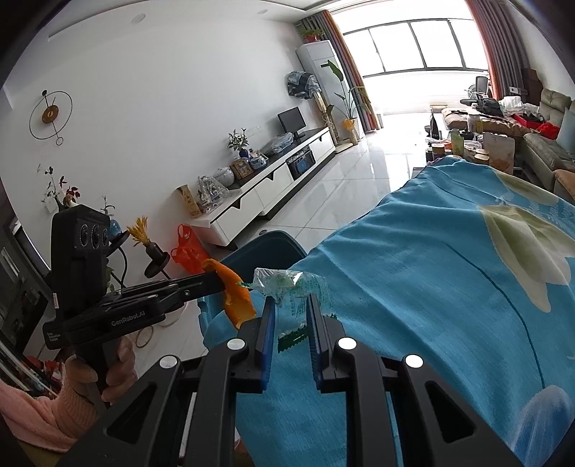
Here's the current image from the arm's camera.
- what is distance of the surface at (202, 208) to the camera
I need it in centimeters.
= 163.7
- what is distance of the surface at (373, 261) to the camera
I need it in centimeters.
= 20.1
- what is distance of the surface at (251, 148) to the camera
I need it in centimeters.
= 206.5
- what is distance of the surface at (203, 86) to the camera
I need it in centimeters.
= 152.8
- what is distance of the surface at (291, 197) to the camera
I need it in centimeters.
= 212.0
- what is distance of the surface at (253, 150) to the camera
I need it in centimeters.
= 201.0
